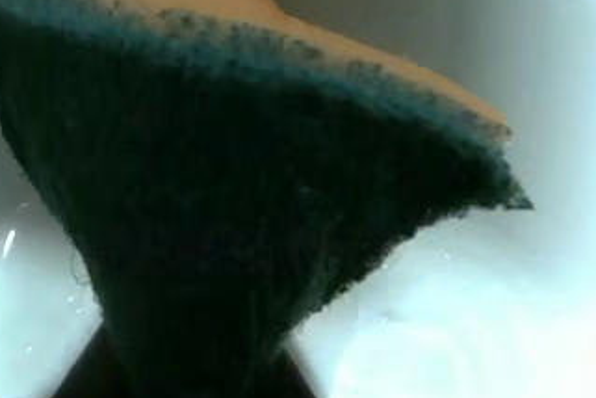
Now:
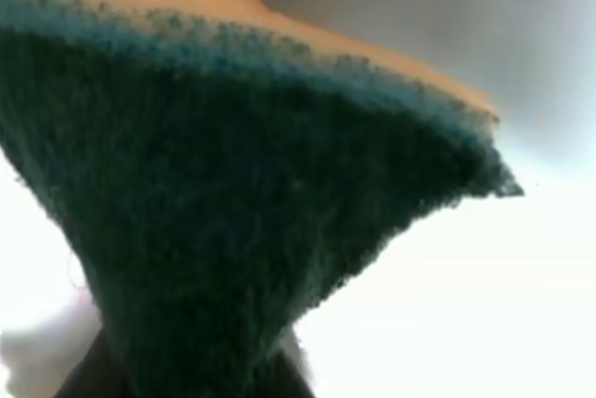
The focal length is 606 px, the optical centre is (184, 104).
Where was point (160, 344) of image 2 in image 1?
on the gripper
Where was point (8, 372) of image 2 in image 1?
out of view
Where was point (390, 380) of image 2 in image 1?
out of view
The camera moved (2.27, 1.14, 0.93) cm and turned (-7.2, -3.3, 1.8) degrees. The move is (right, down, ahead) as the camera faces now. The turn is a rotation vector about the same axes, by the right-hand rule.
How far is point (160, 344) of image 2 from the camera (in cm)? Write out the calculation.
Same point in image 1: it moves with the camera, so can't triangulate
Depth by eye: about 6.7 cm
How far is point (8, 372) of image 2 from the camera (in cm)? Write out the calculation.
Same point in image 1: out of view, so can't triangulate
Depth by eye: about 10.9 cm
